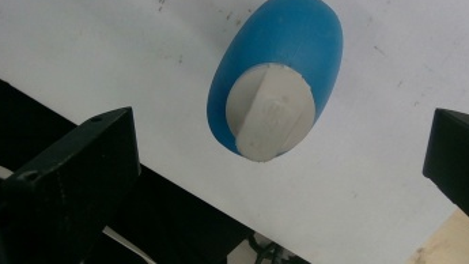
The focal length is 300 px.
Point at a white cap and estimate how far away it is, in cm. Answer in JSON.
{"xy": [269, 110], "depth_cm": 9.9}
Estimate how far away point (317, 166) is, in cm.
31.7
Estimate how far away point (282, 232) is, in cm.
33.7
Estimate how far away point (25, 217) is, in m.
0.056
